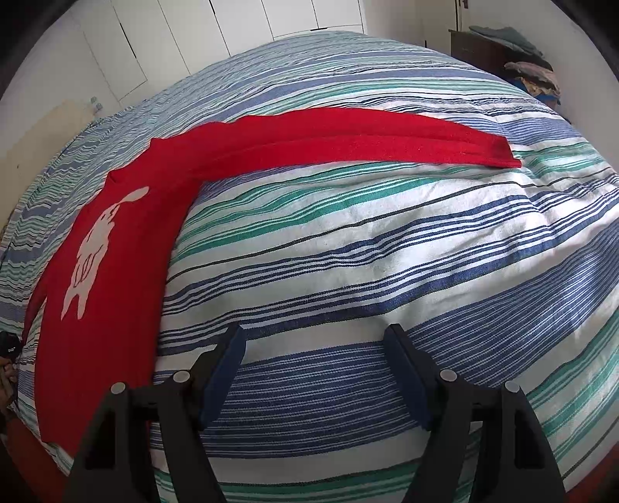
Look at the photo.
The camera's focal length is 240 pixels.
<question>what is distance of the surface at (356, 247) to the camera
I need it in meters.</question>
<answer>0.137 m</answer>
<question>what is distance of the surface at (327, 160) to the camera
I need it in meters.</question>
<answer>0.185 m</answer>
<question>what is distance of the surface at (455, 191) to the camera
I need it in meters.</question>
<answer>0.145 m</answer>
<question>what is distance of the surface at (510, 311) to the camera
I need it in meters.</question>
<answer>0.095 m</answer>
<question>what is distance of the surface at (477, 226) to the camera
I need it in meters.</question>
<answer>0.127 m</answer>
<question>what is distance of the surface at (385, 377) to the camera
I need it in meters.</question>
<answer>0.095 m</answer>
